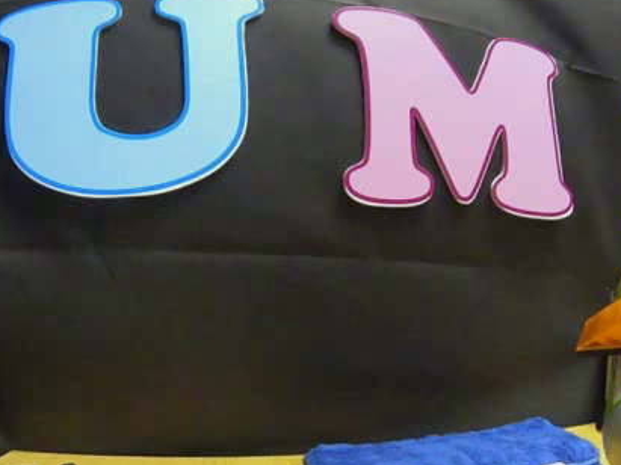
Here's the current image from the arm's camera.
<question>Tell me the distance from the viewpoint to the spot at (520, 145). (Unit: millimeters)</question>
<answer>666 mm from the camera.</answer>
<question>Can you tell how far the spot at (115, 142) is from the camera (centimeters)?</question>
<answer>53.7 cm or so.</answer>
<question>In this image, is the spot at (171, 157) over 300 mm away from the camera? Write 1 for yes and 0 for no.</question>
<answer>1</answer>
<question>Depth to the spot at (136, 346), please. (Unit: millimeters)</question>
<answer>Approximately 550 mm.</answer>
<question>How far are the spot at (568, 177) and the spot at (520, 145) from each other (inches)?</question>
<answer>Around 4.2 in, point to point.</answer>
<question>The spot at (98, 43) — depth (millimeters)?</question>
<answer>About 539 mm from the camera.</answer>
